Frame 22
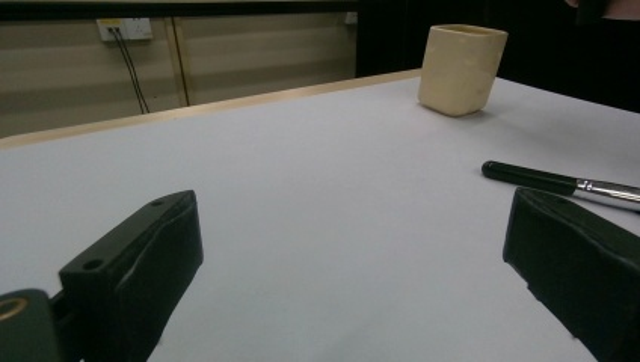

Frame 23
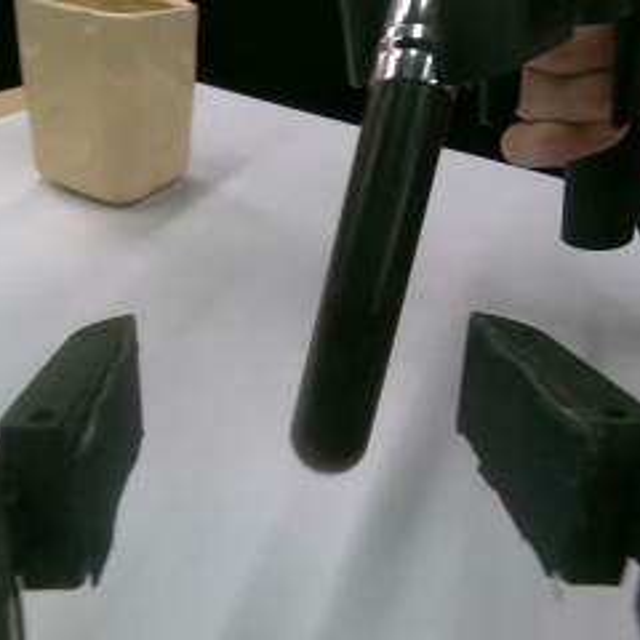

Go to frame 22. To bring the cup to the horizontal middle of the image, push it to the left.
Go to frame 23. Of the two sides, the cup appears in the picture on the left.
